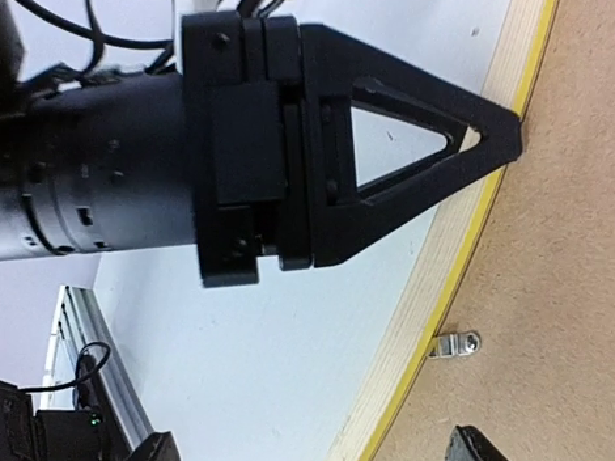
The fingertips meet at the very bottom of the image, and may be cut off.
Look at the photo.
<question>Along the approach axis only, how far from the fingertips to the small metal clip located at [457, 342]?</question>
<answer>Looks like 6.4 centimeters.</answer>
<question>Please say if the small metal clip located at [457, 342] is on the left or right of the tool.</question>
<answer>For the small metal clip located at [457, 342], it's right.</answer>
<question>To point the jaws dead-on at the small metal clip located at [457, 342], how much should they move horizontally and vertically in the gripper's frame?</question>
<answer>The alignment correction needed for the small metal clip located at [457, 342] in the gripper's own frame is 5.6 centimeters to the right and 2.2 centimeters down.</answer>
